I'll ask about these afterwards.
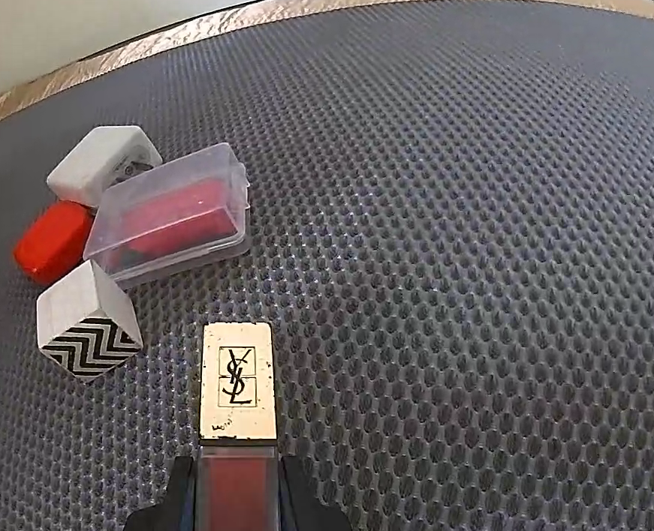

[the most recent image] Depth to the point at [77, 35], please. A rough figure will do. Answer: roughly 49 cm
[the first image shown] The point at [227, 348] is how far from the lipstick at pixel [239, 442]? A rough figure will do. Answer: roughly 3 cm
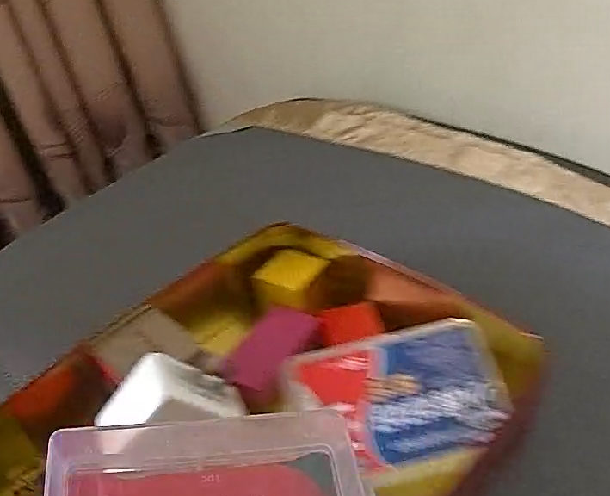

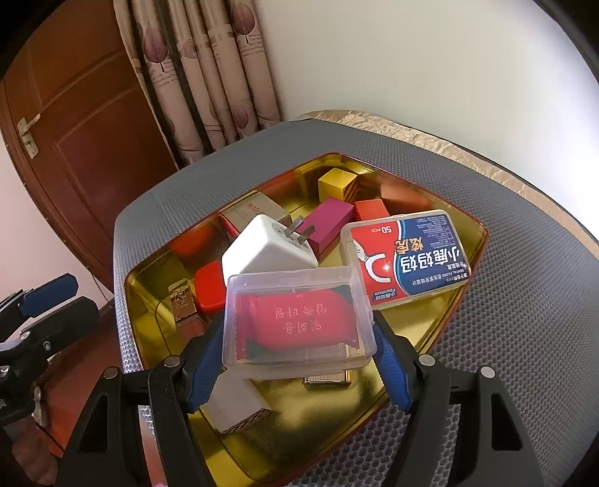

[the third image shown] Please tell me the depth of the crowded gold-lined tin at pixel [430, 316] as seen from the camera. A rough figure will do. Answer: roughly 15 cm
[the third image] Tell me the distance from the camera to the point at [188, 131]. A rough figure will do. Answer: roughly 59 cm
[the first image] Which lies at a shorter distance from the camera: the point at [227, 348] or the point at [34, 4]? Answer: the point at [227, 348]
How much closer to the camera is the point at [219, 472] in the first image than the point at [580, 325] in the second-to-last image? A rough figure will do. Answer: 20 cm
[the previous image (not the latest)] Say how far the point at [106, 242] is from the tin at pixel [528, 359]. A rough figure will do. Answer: roughly 36 cm
